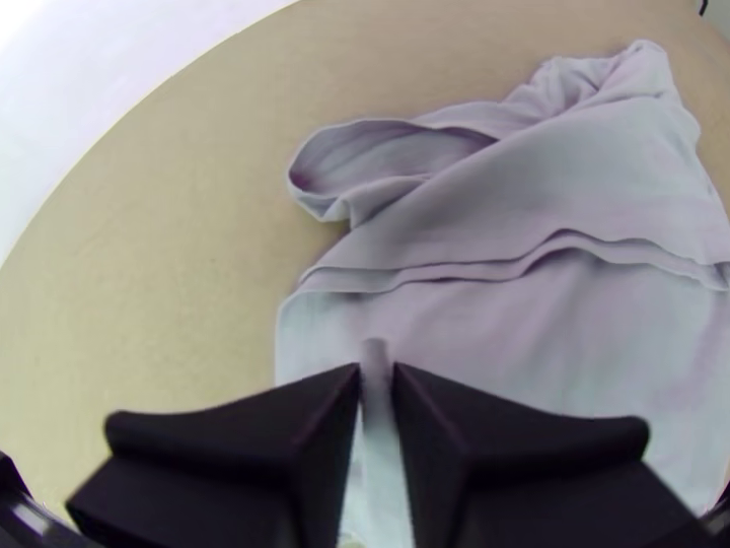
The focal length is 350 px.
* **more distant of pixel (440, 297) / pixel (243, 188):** pixel (243, 188)
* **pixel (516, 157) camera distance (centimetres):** 15.7
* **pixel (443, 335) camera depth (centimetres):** 14.8
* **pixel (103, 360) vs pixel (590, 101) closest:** pixel (590, 101)
